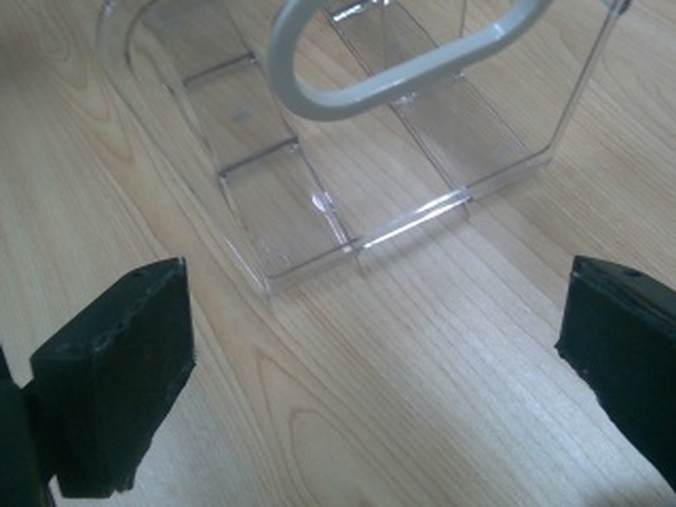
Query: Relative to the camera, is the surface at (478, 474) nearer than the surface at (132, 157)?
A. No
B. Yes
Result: B
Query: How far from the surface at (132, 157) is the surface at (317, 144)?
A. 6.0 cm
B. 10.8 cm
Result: B
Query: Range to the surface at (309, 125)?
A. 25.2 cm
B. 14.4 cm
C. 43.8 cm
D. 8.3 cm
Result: A
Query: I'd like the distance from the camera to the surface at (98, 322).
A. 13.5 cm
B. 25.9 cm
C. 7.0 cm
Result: C
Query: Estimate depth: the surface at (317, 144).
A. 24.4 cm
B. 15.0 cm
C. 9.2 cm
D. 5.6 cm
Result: A
